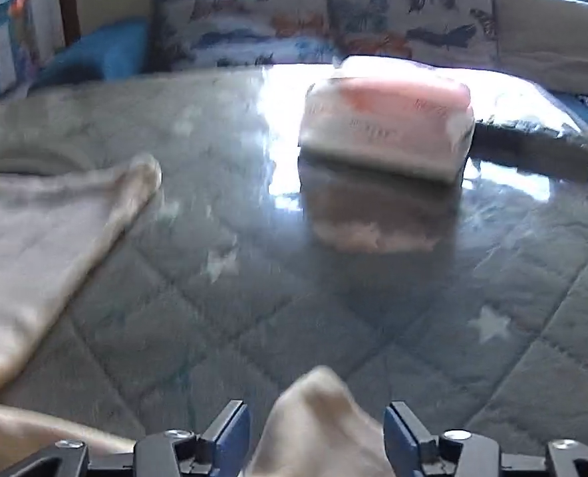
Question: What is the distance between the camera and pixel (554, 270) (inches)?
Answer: roughly 10.2 in

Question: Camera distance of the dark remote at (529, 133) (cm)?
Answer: roughly 38.4 cm

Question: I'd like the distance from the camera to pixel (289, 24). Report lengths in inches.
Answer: roughly 65.4 in

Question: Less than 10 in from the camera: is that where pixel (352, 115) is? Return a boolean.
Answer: false

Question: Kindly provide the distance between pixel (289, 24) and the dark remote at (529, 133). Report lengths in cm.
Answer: roughly 146.3 cm

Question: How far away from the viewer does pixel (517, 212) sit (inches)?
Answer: roughly 12.2 in

